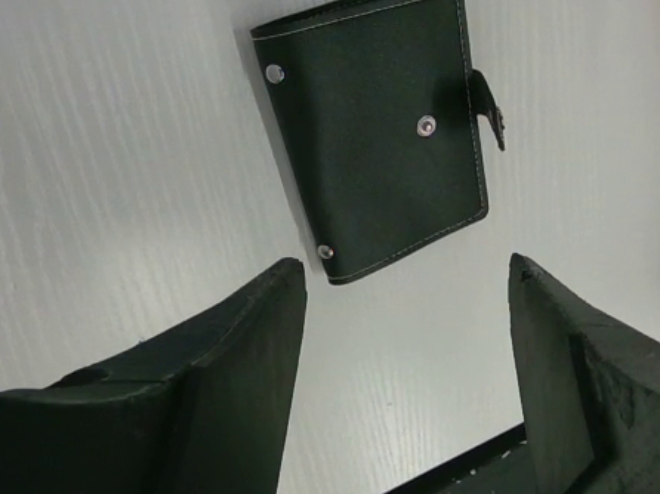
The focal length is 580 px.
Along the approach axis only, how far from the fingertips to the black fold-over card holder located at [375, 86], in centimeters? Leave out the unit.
9
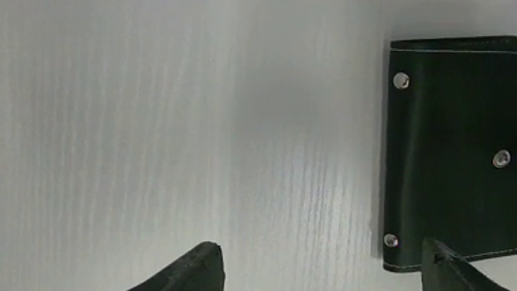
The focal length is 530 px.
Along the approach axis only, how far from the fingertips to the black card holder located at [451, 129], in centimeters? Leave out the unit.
9
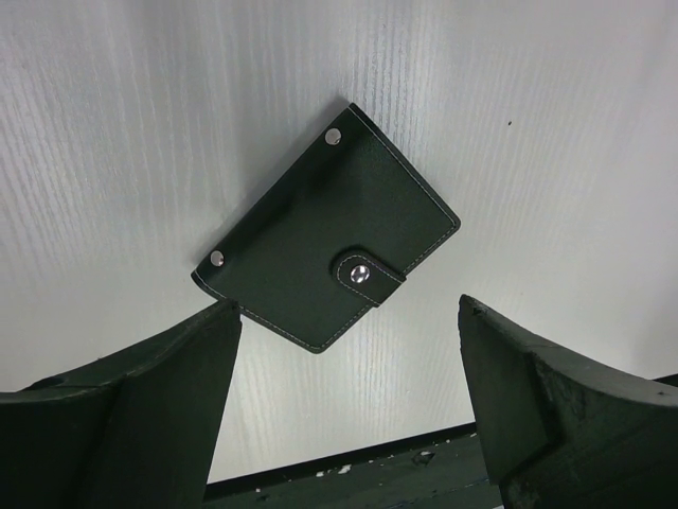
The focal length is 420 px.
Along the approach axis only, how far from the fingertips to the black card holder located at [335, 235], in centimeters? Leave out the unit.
5
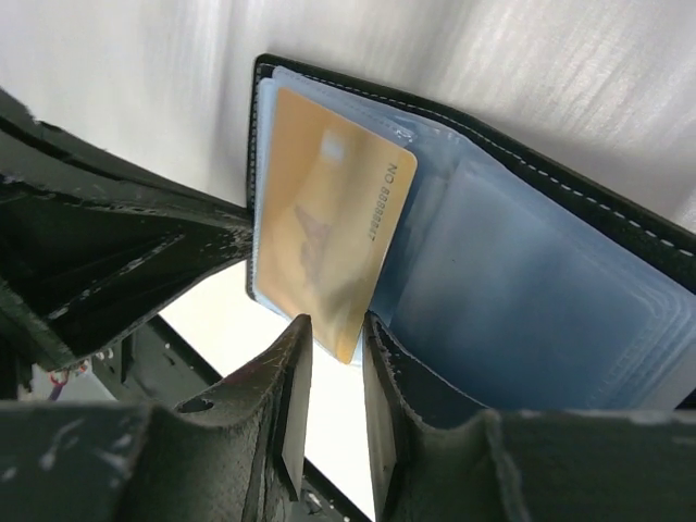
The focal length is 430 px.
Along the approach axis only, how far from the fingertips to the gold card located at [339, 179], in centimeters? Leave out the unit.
2
